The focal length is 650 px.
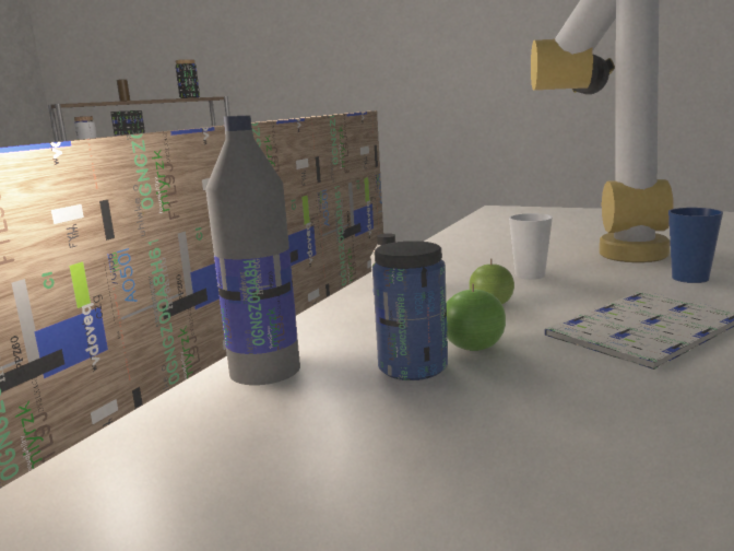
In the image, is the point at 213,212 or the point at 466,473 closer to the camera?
the point at 466,473

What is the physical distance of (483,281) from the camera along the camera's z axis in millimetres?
977

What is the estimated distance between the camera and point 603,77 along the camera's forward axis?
1389 mm

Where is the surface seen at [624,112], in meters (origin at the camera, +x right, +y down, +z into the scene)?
(0.478, -0.303, 1.188)

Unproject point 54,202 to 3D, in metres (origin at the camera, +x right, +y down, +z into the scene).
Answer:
(-0.480, -0.111, 1.023)

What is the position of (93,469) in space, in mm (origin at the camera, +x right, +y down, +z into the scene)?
(-257, 183, 626)

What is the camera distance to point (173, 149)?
123.6 cm

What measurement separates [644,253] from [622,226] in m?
0.064

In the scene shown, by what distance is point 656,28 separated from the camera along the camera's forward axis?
1.163m

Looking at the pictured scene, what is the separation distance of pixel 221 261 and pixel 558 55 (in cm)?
84.5

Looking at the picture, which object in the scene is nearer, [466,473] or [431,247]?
[466,473]

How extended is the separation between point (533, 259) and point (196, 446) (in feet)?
2.248

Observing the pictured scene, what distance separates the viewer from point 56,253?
1.032 meters

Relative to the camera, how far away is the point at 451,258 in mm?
1311

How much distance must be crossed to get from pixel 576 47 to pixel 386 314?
31.16 inches

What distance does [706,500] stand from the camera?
51.2cm

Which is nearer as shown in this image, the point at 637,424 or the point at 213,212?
the point at 637,424

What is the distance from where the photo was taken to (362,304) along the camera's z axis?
3.473 ft

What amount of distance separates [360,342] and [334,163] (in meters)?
0.964

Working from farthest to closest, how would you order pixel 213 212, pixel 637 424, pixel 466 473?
1. pixel 213 212
2. pixel 637 424
3. pixel 466 473

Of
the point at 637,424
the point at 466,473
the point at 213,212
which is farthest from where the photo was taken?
the point at 213,212

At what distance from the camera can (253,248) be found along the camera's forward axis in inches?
29.14

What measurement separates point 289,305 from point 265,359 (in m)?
0.069
